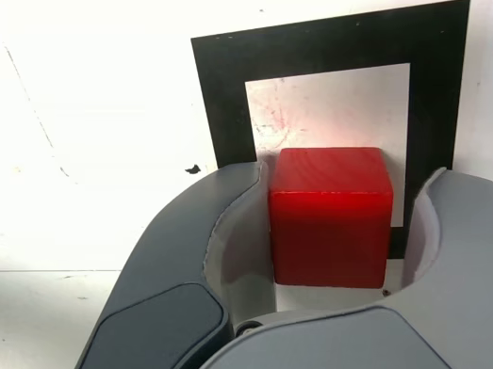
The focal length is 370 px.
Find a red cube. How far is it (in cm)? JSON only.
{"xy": [332, 194], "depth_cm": 11.6}
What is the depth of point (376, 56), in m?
0.132
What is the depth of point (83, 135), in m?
0.164
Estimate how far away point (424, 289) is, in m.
0.065
